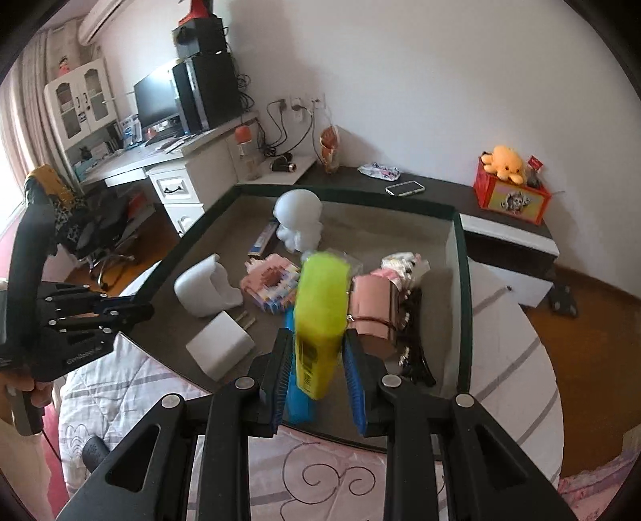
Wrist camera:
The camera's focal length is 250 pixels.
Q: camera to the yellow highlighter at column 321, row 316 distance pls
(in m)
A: 0.108 m
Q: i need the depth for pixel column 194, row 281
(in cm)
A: 19.8 cm
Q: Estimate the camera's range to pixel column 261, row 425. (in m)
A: 0.061 m
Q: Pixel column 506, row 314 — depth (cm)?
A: 18.9 cm
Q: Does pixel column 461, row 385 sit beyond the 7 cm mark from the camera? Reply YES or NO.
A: YES
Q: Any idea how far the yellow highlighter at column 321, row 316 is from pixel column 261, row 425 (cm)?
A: 5.6 cm
